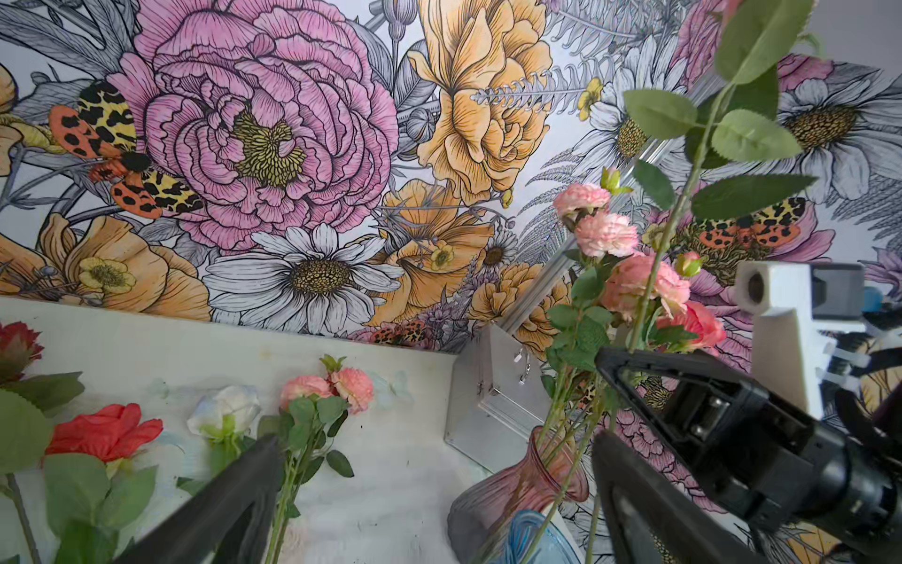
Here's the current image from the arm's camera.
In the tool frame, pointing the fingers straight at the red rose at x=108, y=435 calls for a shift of 0.336 m to the left and 0.194 m down.
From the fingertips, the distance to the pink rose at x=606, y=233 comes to 0.391 m.
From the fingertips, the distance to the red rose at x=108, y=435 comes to 0.417 m.
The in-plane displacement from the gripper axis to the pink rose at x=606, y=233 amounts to 0.213 m to the right and 0.053 m down.
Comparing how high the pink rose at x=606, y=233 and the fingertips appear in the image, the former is higher.
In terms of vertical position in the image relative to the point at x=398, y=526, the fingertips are further up.
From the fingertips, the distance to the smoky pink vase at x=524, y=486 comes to 0.439 m.
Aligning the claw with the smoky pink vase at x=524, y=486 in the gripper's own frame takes 0.118 m to the right and 0.367 m down.
